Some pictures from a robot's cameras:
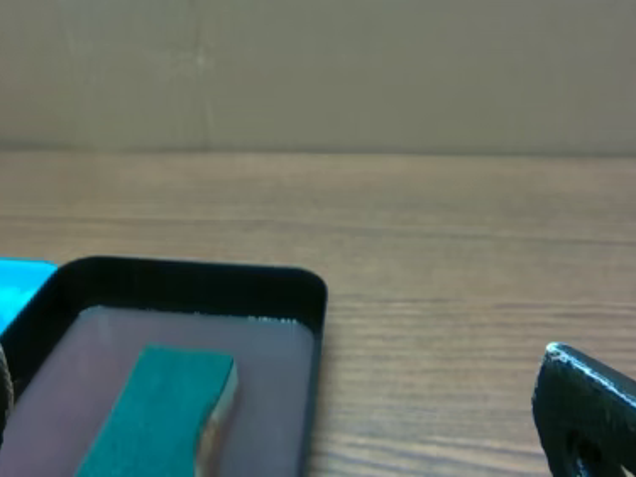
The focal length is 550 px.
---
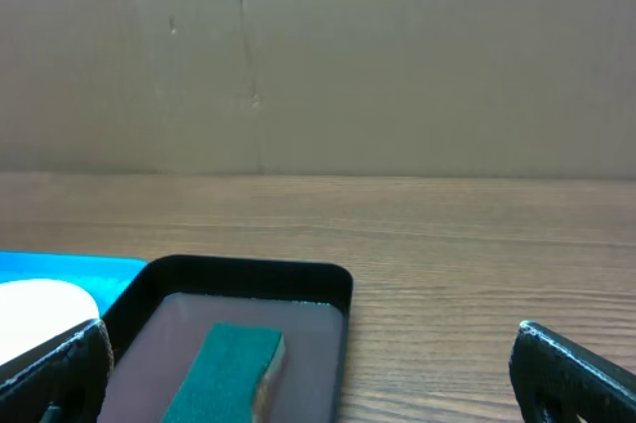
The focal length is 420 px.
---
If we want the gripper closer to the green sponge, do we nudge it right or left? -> left
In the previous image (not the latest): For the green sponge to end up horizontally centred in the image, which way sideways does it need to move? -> right
